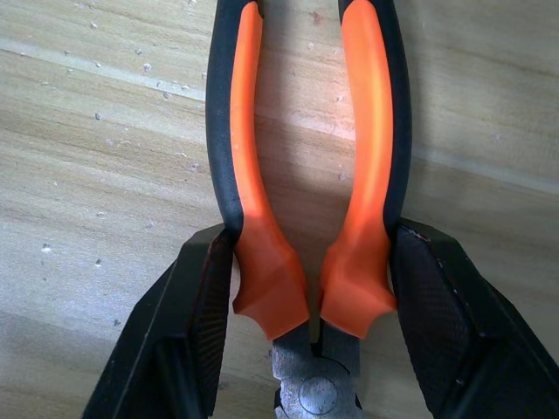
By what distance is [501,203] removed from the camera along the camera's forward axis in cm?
10.6

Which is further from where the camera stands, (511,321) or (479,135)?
(479,135)

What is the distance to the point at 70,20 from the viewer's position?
0.357ft

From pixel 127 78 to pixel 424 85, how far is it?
0.09 metres

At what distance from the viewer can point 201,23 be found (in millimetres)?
108

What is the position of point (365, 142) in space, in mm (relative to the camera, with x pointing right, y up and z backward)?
(25, 18, -93)

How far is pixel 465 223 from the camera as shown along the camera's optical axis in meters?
0.10

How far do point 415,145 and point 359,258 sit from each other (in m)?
0.04

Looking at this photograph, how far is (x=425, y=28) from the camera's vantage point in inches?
4.16

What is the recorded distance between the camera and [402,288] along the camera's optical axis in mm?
88

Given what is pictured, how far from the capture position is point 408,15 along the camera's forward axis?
0.10 metres

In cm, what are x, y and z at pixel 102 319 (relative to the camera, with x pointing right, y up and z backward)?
(-5.3, -3.4, -10.5)

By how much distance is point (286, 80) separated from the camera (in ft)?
0.35

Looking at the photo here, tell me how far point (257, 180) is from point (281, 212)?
0.02 meters

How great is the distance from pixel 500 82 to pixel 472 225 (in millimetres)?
46

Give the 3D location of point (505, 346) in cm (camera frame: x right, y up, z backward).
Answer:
(4.0, -2.4, -5.8)

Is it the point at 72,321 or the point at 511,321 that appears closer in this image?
the point at 511,321

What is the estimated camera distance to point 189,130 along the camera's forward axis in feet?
0.35

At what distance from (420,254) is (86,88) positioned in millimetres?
108

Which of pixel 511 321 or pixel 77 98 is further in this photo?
pixel 77 98
